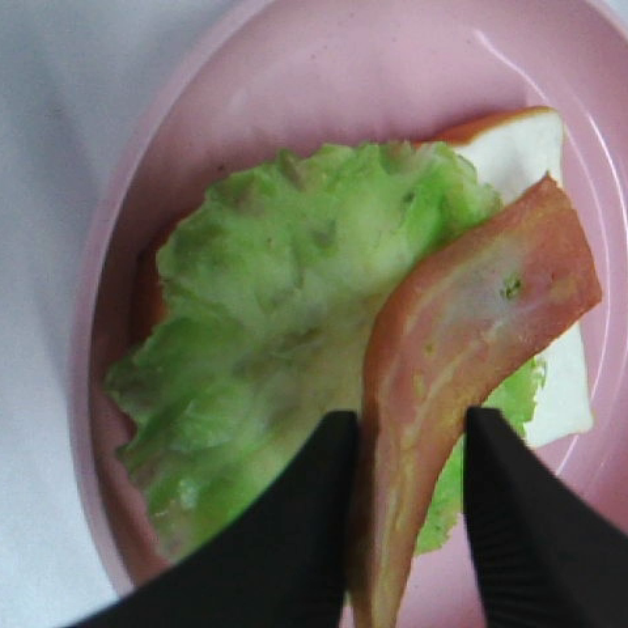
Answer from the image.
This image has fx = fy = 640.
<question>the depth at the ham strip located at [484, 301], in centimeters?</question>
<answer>15.8 centimetres</answer>
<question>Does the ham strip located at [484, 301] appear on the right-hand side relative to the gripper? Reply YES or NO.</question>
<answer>YES</answer>
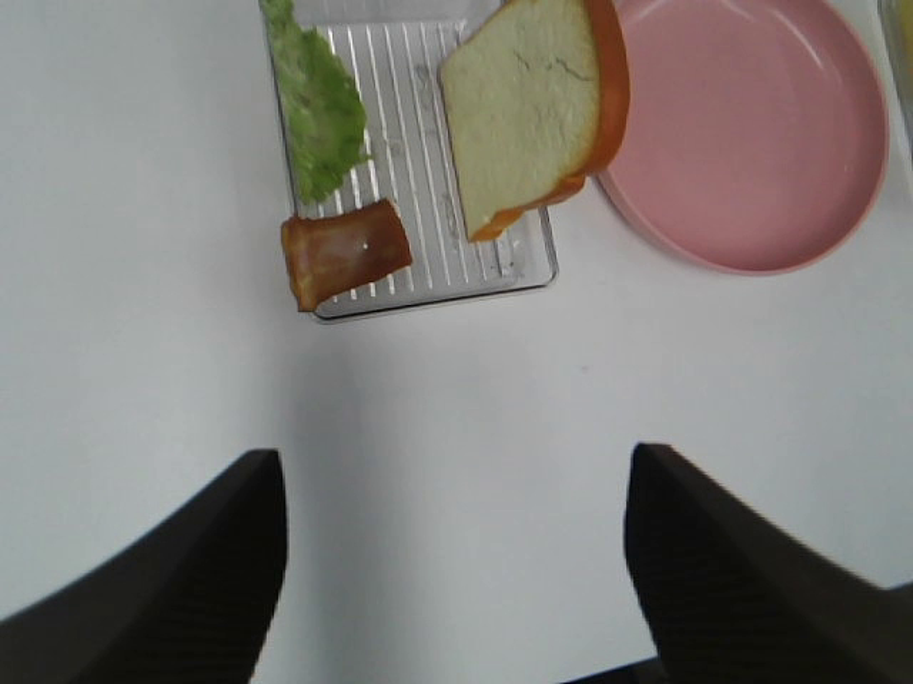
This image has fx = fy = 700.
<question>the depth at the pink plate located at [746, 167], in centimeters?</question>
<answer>46.3 centimetres</answer>
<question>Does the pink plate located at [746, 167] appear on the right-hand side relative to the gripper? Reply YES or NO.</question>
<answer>YES</answer>
